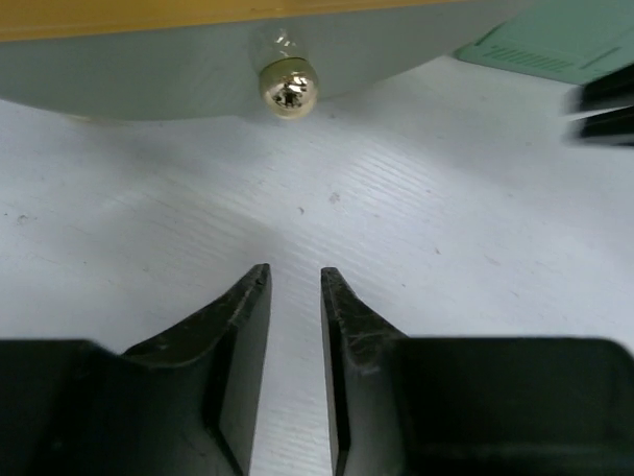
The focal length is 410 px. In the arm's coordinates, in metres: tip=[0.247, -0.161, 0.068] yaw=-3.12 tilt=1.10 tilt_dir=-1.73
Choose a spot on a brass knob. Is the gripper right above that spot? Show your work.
Brass knob: at (288, 84)
Where the gripper would land: (261, 283)
Gap right in the image ≈ -0.009 m, ignoring height (the point only appears right of the landing spot because of the viewpoint)
Gap up in the image ≈ 0.064 m
Image right, in the arm's axes = (cos(yaw), sin(yaw)) = (cos(-3.12), sin(-3.12)) = (-1.000, -0.022)
Image up, in the arm's axes = (-sin(yaw), cos(yaw)) = (0.022, -1.000)
Move = gap right · image right + gap up · image up = -0.009 · (-1.000, -0.022) + 0.064 · (0.022, -1.000) = (0.010, -0.064) m
Target = tip + move = (0.247, -0.161) + (0.010, -0.064) = (0.257, -0.225) m
Length of the move = √(0.010² + (-0.064)²) = 0.065 m
Lined up (within 0.02 m)? 0.065 ≥ 0.02, so no
